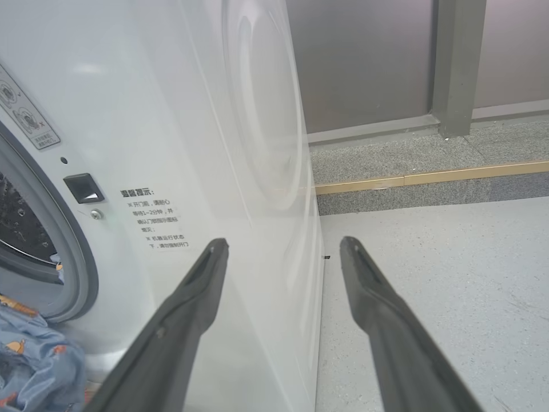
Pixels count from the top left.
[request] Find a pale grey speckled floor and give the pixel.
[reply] x=492, y=297
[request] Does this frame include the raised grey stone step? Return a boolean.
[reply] True
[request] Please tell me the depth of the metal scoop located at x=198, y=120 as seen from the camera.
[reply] No metal scoop visible.
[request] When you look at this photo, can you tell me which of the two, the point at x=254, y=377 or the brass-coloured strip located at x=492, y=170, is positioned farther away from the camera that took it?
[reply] The brass-coloured strip located at x=492, y=170.
